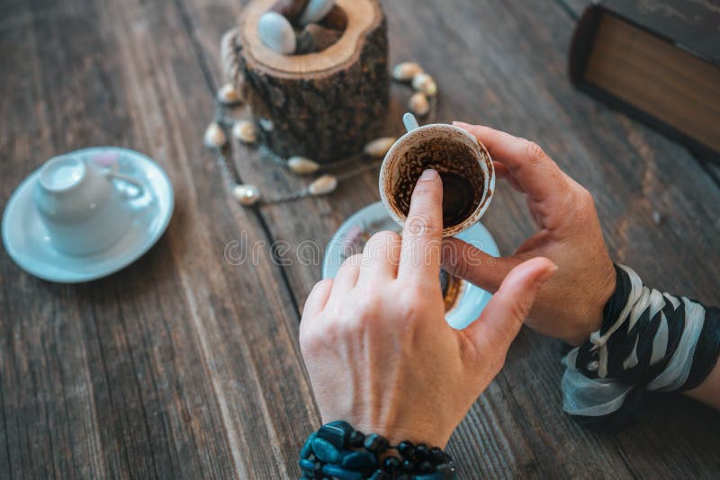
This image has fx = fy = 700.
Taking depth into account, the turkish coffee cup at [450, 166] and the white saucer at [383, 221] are 79 mm apart.
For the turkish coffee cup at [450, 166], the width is 64 mm.
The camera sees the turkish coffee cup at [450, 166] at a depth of 409 mm.
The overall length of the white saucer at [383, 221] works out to 108 mm.
